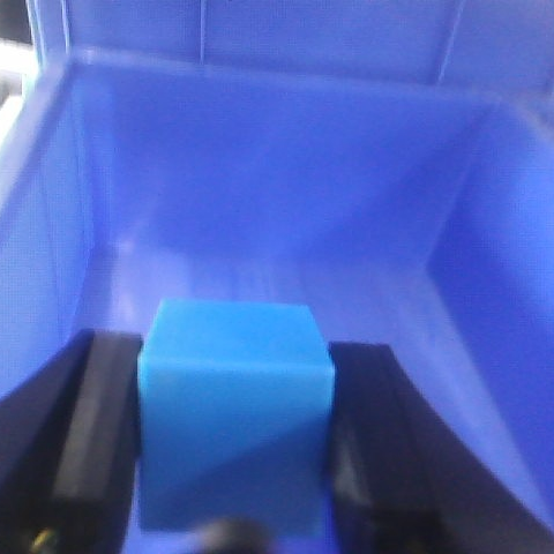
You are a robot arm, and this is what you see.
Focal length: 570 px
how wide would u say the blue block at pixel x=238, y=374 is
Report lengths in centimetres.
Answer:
~3.2 cm.
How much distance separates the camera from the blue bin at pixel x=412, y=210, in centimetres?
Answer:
~49.2 cm.
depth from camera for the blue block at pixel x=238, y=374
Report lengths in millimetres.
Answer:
~97 mm.
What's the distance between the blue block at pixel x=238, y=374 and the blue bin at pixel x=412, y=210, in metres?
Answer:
~0.431 m.
